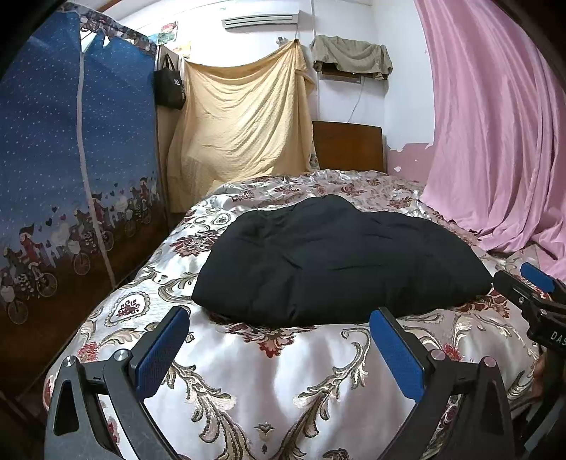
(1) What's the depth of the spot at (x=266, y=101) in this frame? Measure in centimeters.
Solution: roughly 152.3 centimeters
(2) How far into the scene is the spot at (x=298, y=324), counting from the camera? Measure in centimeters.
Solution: roughly 24.6 centimeters
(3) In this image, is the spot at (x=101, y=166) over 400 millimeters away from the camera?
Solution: yes
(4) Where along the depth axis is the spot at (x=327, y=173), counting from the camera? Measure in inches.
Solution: roughly 67.2 inches
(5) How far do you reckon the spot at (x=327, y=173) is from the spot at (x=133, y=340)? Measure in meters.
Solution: roughly 1.775 meters
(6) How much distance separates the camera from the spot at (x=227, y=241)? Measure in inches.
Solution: roughly 12.7 inches
